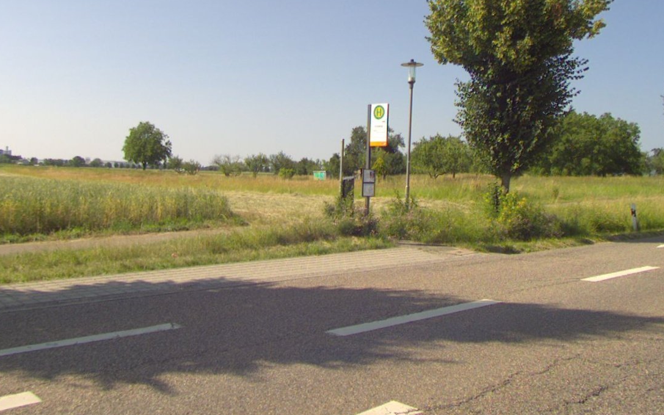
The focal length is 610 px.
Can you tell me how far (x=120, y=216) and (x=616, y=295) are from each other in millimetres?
12174

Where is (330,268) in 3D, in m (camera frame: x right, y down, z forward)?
(-0.04, 1.08, 11.30)

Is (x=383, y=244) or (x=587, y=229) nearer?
(x=383, y=244)

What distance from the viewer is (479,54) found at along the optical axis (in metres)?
18.9

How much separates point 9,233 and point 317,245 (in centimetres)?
722

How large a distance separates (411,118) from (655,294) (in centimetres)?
940

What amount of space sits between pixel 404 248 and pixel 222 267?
17.1 feet

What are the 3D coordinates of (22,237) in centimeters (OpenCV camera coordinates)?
(-731, 68, 1377)

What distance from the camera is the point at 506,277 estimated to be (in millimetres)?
10451

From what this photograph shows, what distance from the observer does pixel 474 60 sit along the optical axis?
746 inches

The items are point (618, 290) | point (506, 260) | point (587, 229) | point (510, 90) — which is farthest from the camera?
point (587, 229)

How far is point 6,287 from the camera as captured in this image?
26.8ft

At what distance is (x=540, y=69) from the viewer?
18128 mm

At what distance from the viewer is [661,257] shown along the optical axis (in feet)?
46.9

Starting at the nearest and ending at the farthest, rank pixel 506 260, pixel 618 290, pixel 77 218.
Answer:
pixel 618 290, pixel 506 260, pixel 77 218

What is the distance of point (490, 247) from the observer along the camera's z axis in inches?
604

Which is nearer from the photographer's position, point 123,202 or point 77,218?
point 77,218

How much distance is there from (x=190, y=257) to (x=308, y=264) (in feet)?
7.33

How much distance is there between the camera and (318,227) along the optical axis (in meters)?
14.4

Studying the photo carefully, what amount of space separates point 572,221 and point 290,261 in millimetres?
13048

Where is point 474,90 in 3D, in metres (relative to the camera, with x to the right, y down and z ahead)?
(4.47, -3.61, 19.63)

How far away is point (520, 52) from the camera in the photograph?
17.6 m
